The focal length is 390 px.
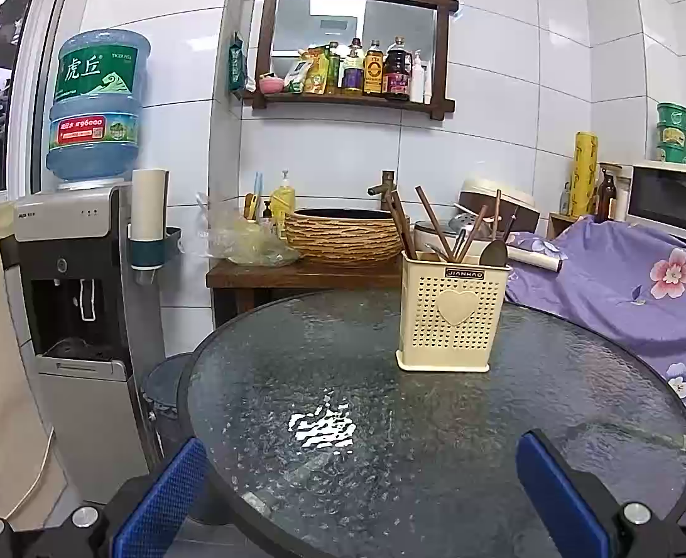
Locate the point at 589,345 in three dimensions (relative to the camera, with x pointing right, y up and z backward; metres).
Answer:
(0.480, -0.118, -0.633)

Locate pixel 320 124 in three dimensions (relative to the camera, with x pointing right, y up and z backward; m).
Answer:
(-0.091, 0.586, -1.376)

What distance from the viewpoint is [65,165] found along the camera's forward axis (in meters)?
0.739

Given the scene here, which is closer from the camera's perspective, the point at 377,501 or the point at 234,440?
the point at 377,501

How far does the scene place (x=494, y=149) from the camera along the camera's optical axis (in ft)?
4.719

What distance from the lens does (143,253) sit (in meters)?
0.825

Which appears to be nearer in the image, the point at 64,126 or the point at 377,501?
the point at 377,501

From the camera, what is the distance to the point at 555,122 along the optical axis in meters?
1.415

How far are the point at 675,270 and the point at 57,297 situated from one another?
1.686 m

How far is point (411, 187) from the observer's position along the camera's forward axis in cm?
145.9

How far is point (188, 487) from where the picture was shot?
0.095 metres

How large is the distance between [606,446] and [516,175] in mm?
1361

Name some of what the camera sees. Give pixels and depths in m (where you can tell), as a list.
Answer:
- cream holder (453, 311): 0.499 m
- glass table (427, 453)

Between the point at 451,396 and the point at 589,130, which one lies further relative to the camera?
the point at 589,130

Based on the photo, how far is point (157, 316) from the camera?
1.058m

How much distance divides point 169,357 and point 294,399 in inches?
30.91

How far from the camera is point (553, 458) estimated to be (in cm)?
8.3

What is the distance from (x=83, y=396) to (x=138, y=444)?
0.202m
